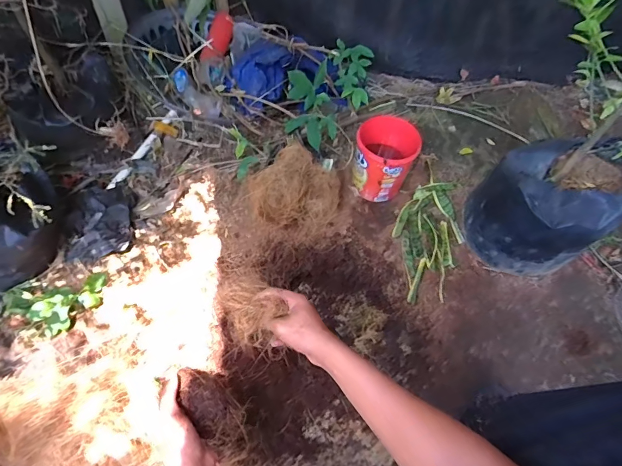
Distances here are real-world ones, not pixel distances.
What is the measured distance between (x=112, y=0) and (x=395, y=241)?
0.973 m

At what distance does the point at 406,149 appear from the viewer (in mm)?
981

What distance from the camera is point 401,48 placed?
48.83 inches

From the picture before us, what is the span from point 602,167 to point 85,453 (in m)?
1.072

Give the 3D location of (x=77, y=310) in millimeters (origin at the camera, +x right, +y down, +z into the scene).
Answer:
(-479, 158, 796)

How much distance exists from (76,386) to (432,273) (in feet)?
2.437

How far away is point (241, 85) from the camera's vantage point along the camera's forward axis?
1.017 metres

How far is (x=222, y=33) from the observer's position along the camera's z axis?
1.179 metres

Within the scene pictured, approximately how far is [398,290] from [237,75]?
2.179ft

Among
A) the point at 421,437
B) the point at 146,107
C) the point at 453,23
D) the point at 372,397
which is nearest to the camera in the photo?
the point at 421,437

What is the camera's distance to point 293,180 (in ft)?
2.980

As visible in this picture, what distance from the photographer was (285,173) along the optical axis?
0.901 metres

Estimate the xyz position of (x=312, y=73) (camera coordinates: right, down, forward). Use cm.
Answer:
(0.3, -46.0, 116.0)

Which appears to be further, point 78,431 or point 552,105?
point 552,105

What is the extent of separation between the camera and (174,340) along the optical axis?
758 mm

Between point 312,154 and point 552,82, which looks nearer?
point 312,154

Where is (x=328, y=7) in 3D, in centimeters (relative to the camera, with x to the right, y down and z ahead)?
(4.8, -65.1, 116.2)

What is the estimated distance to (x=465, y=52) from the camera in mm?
1267

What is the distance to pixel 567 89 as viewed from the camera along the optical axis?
1.358 metres

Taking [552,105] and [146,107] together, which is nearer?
[146,107]

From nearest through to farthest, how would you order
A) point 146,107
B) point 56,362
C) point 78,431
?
point 78,431 → point 56,362 → point 146,107

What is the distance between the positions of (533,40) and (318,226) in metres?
0.909

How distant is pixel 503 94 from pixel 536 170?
0.583 metres
